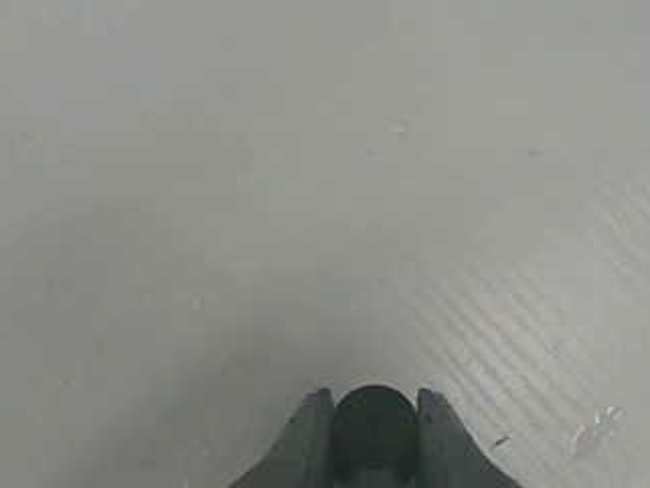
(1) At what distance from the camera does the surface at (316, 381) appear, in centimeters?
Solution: 19.9 cm
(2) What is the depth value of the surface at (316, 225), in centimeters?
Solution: 20.8 cm
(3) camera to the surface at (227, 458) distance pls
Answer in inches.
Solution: 7.7 in
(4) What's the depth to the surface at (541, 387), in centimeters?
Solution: 19.4 cm
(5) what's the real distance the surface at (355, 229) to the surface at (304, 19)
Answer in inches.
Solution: 2.4 in
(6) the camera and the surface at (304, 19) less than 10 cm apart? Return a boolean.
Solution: false
